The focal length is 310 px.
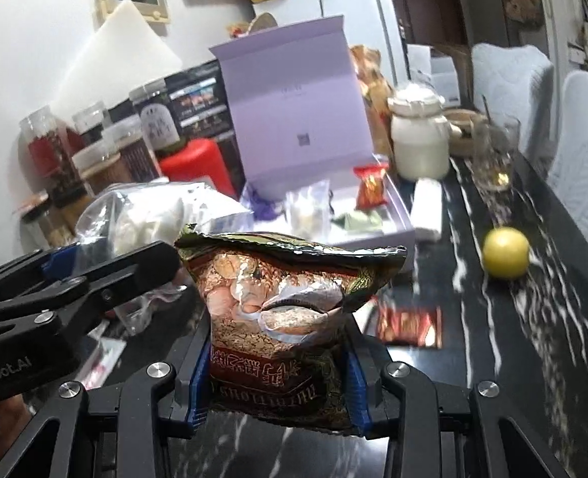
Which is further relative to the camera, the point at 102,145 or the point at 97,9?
the point at 97,9

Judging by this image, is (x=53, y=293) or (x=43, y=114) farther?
(x=43, y=114)

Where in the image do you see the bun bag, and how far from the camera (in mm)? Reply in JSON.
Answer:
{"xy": [144, 221], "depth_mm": 140}

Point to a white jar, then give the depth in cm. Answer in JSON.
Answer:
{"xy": [419, 145], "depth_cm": 43.9}

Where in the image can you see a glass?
(495, 158)

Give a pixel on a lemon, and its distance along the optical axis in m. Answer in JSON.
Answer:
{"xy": [506, 254], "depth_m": 0.267}

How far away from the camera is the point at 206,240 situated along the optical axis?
0.10m

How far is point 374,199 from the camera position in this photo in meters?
0.42

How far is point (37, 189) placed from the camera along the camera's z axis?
361 millimetres

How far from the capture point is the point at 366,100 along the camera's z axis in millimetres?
474

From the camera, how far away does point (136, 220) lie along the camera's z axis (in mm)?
141

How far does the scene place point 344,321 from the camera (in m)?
0.09

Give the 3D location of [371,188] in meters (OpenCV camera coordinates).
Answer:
(0.108, -0.070, 0.421)

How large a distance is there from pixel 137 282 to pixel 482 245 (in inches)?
14.94

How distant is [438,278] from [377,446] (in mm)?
197

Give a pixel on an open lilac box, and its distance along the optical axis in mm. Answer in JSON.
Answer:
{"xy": [326, 206], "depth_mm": 421}

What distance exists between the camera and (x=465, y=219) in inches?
15.41

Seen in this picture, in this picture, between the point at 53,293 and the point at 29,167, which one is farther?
the point at 29,167

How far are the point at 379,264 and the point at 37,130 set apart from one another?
49.1 centimetres

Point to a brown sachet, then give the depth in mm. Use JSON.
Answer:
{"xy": [411, 325], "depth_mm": 276}

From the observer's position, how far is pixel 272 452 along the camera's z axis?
0.706ft

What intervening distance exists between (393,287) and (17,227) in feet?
1.73

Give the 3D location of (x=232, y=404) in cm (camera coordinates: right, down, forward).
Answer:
(-2.0, 5.5, 9.1)
